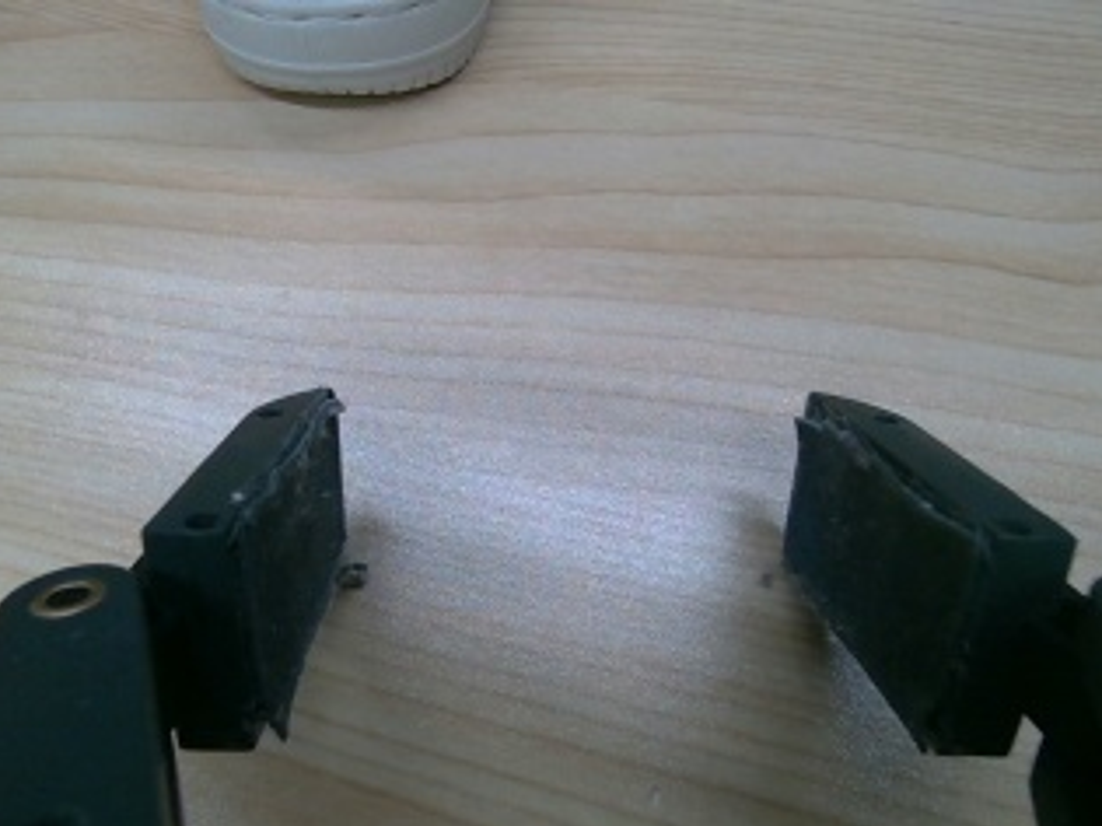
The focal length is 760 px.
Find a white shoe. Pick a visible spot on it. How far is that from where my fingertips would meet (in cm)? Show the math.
Where the fingertips would meet: at (565, 478), depth ≈ 11.2 cm
White shoe: at (302, 43), depth ≈ 13.7 cm
Ahead = object depth − fingertip depth = 13.7 − 11.2 = 2.5 cm
Right of the fingertips ≈ -4.5 cm
Down from the fingertips ≈ -7.7 cm
Total distance = √(ahead² + right² + down²) = √(2.5² + (-4.5)² + (-7.7)²) = 9.3 cm
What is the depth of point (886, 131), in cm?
14.8
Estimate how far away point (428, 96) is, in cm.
15.1
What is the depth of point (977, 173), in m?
0.142
